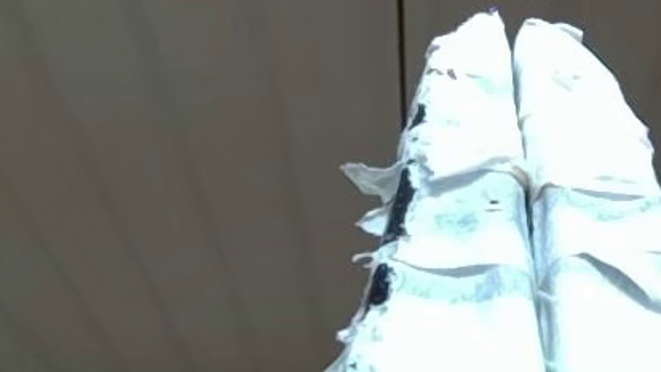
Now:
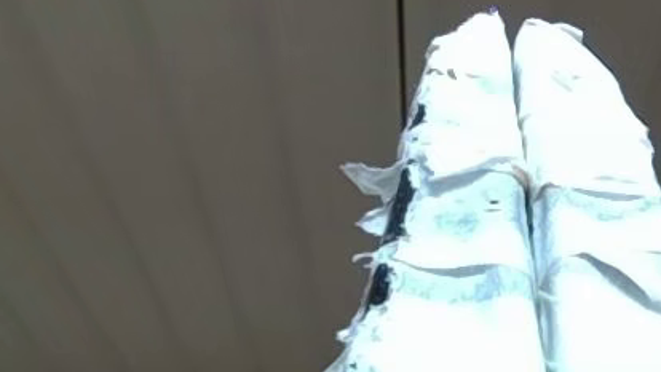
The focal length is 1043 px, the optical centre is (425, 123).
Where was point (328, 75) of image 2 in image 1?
[327, 77]
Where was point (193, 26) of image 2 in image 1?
[194, 27]
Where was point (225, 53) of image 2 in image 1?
[226, 55]
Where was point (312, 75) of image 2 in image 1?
[311, 77]
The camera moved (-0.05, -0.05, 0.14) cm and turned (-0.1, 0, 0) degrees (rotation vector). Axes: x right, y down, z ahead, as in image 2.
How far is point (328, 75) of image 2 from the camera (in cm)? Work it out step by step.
Same point in image 1: (327, 77)
Lens distortion: small
Without the rotation = (327, 77) rotated by (0.1, 0, 0) degrees = (327, 75)
Disparity in x = 327 - 328 = -1 px, too small to triangulate
Depth ≈ 42.4 cm
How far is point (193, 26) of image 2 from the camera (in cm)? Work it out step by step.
Same point in image 1: (194, 27)
Lens distortion: small
Without the rotation = (194, 27) rotated by (0.1, 0, 0) degrees = (194, 25)
Disparity in x = 194 - 193 = 1 px, too small to triangulate
Depth ≈ 39.5 cm
